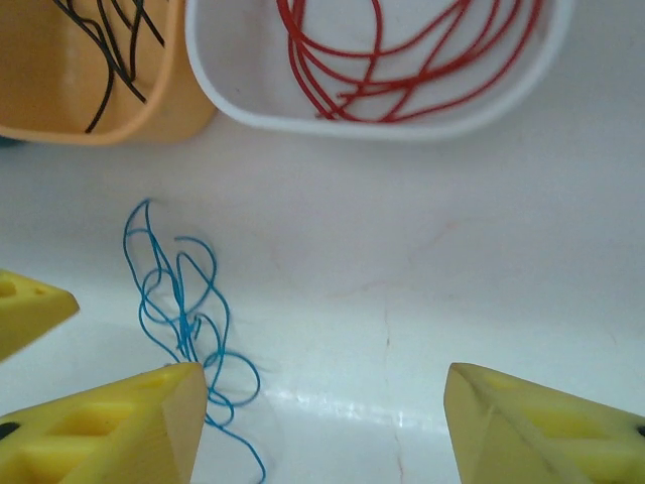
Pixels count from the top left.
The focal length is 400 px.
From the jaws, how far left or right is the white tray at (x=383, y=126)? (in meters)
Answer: Right 0.023 m
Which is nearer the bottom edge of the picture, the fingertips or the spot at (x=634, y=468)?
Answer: The spot at (x=634, y=468)
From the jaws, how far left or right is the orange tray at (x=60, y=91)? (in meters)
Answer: Left 0.193 m
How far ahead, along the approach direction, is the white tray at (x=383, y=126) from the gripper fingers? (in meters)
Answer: About 0.097 m
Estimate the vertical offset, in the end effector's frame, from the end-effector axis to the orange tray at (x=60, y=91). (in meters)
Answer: Up 0.042 m
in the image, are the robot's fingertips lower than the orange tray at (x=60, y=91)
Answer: Yes
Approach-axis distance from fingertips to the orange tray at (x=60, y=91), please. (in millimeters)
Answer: About 234 mm
